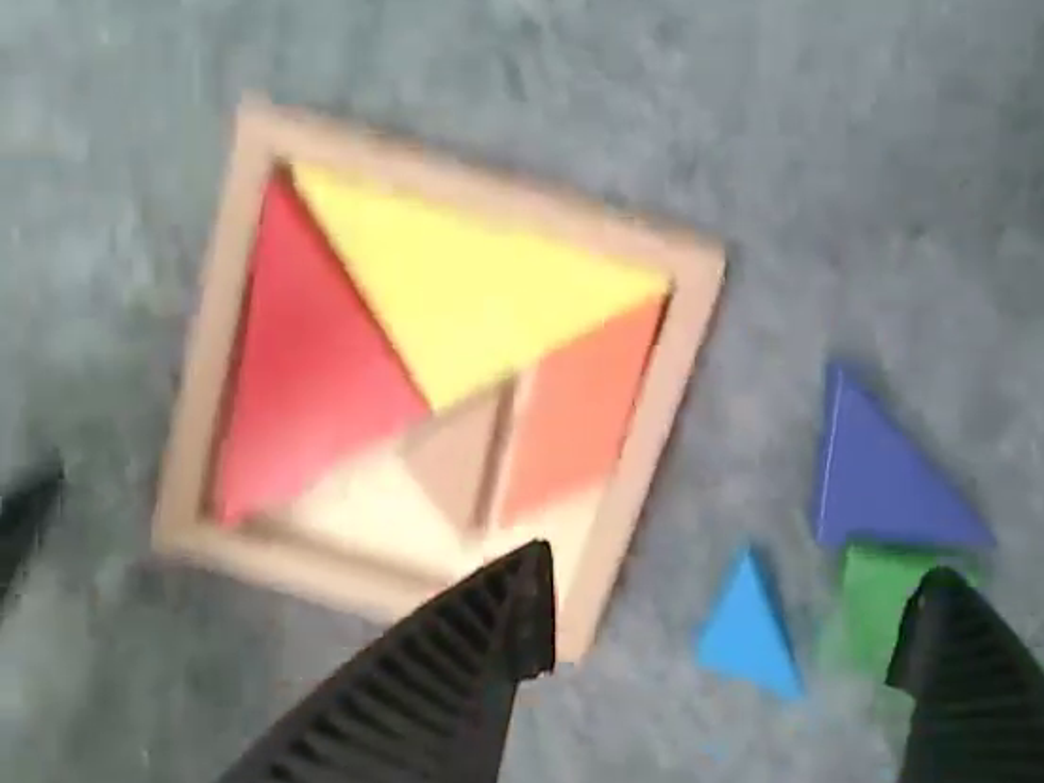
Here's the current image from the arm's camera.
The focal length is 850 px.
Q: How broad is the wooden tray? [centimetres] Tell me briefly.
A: The wooden tray is approximately 12.6 cm in width.
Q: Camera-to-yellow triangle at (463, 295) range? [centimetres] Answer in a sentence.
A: Along the camera's viewing axis, the yellow triangle at (463, 295) is 21.3 cm out.
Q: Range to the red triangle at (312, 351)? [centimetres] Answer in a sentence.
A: The red triangle at (312, 351) is at a depth of 22.0 cm.
